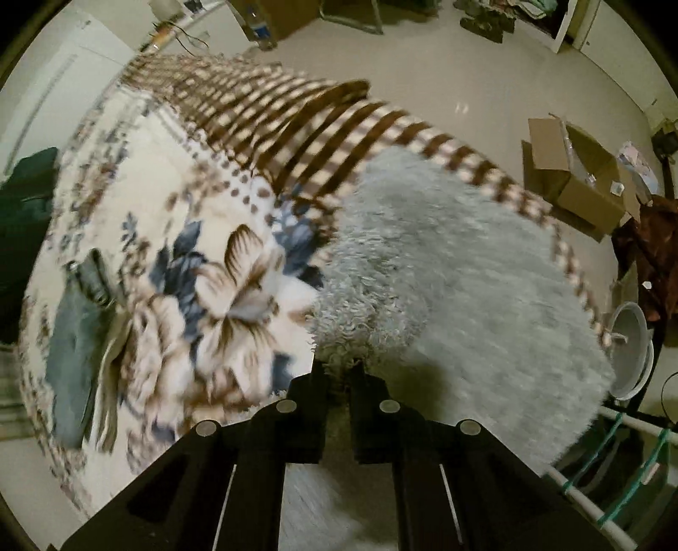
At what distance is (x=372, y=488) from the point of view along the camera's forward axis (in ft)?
0.363

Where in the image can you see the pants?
(76,360)

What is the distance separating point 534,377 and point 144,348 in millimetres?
239

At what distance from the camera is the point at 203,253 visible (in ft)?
0.473

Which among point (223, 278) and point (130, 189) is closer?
point (223, 278)

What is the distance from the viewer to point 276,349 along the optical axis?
12.9 centimetres

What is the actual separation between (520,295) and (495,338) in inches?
0.96

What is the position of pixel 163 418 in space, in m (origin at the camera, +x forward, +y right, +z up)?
(0.139, -0.125, -0.094)

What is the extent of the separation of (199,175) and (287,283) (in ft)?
0.354

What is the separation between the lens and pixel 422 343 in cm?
10.6

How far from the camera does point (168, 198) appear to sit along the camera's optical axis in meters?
0.159

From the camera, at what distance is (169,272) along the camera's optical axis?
0.149 m

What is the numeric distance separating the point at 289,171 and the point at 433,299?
11.0 centimetres

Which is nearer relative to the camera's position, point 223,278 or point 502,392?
point 502,392

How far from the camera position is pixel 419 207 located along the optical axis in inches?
4.48

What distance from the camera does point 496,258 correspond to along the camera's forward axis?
0.106 m

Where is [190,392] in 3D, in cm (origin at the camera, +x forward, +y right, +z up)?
(13.7, -9.3, -6.6)

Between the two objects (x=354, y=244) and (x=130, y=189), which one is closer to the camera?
(x=354, y=244)
